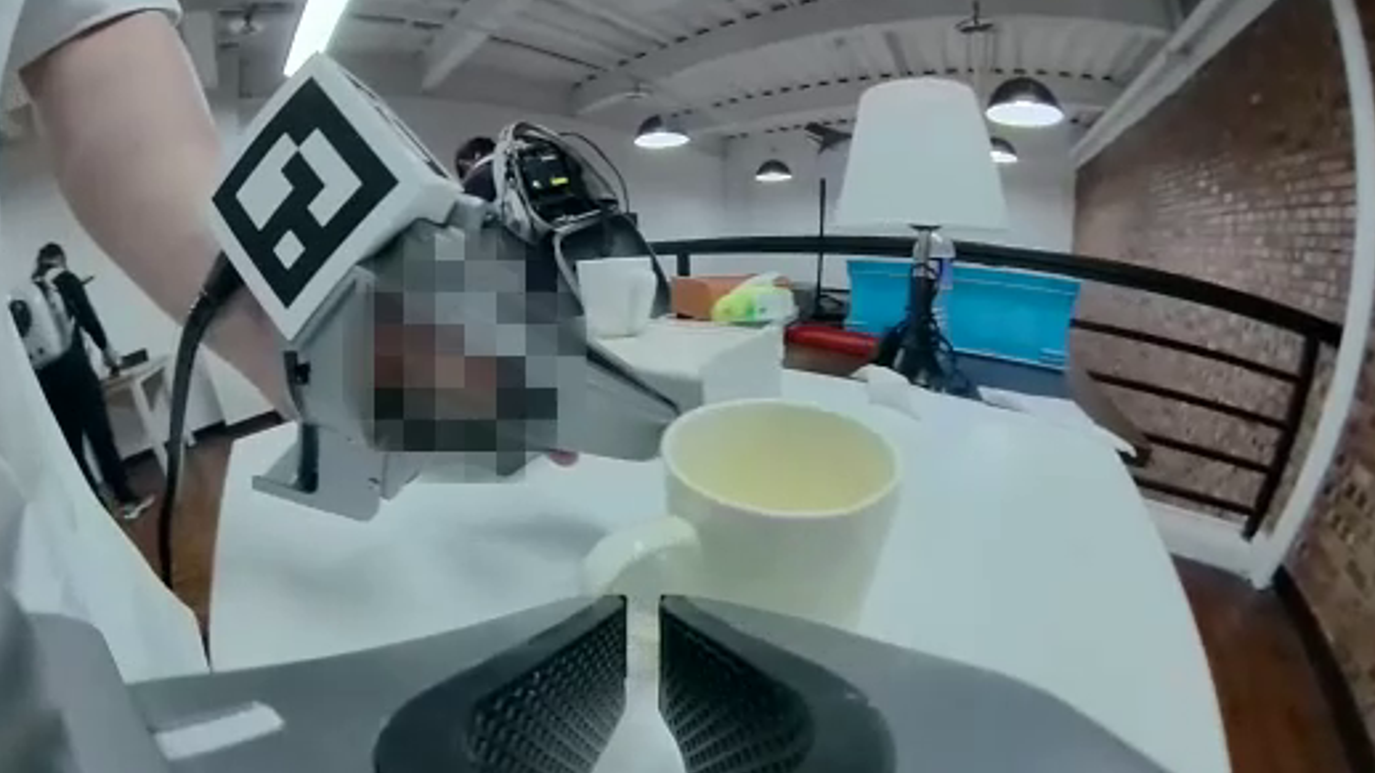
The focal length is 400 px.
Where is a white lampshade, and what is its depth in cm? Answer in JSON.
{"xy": [919, 168], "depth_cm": 33.5}
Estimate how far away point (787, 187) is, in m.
5.042
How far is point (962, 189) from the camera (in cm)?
31.6
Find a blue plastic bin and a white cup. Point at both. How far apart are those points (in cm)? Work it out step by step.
Blue plastic bin: at (980, 309), depth: about 53.6 cm
White cup: at (619, 285), depth: about 38.6 cm
Offset in the image plane: about 58.2 cm
Depth offset = 53.6 - 38.6 = 15.0 cm
Total distance = sqrt(offset in the image plane^2 + depth offset^2) = sqrt(58.2^2 + 15.0^2) = 60.1 cm
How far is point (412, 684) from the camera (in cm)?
5.9
